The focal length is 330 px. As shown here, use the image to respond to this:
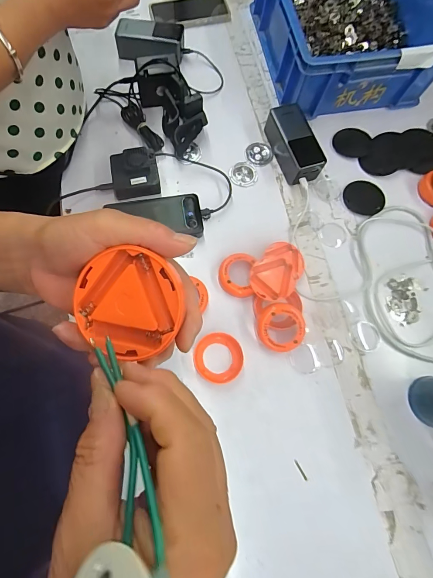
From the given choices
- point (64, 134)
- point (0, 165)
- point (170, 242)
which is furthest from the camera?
point (64, 134)

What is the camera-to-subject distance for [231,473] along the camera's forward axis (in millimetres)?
454

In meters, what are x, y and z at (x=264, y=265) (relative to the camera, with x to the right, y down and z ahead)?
(0.065, -0.039, 0.494)

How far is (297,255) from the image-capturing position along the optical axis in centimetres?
52.4

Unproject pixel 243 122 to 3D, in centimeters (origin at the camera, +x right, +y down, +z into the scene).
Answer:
(4.7, -31.7, 60.6)

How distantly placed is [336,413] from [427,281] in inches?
9.74

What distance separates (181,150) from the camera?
22.09 inches

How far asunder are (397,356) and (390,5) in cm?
64.9

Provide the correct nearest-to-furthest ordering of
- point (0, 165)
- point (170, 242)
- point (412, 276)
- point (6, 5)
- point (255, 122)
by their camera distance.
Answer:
point (170, 242), point (6, 5), point (0, 165), point (412, 276), point (255, 122)

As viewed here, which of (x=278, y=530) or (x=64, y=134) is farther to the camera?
(x=64, y=134)

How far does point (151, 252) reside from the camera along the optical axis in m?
0.19

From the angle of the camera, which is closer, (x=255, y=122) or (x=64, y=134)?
(x=64, y=134)

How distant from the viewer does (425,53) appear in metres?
0.53

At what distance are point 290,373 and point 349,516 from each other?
173 mm

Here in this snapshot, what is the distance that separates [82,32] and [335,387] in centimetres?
82.4

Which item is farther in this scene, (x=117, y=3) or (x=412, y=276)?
(x=412, y=276)

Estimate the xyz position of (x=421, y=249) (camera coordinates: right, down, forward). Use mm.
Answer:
(318, -69, 563)

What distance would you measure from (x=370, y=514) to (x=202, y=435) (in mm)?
426

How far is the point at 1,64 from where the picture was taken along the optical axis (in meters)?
0.32

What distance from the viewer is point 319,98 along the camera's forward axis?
0.58 m

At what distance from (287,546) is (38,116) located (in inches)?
25.99

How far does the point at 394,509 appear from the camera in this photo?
461mm

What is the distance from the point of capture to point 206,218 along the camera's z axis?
1.777 feet
